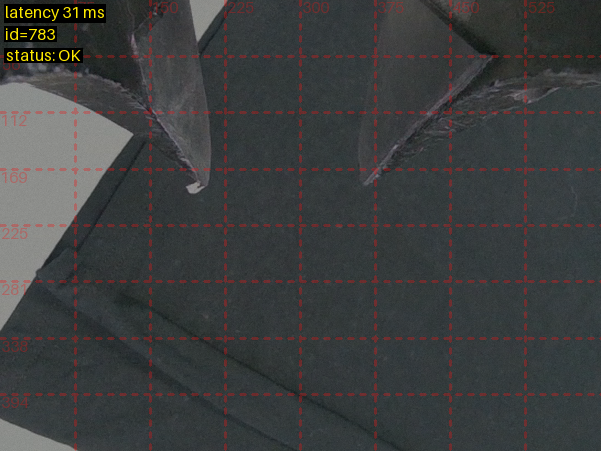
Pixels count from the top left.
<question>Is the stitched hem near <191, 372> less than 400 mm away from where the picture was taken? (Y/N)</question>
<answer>Y.</answer>
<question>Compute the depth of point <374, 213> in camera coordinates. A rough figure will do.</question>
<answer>Roughly 269 mm.</answer>
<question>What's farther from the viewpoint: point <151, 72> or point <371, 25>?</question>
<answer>Point <371, 25>.</answer>
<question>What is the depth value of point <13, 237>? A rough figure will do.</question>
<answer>Roughly 209 mm.</answer>
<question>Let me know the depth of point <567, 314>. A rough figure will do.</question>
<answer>Roughly 314 mm.</answer>
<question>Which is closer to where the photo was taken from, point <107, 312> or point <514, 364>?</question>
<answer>Point <107, 312>.</answer>
